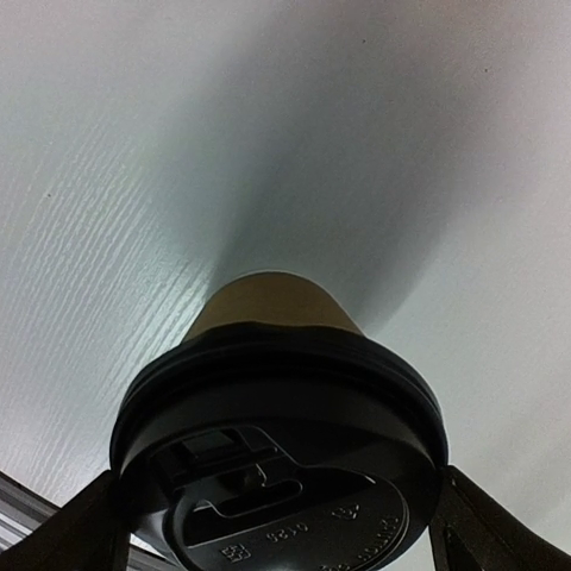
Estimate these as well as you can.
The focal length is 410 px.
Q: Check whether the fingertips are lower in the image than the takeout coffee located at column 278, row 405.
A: Yes.
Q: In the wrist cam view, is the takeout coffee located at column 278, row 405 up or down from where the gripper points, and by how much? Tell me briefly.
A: Nudge it 3.6cm up.
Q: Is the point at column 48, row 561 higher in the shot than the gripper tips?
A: No.
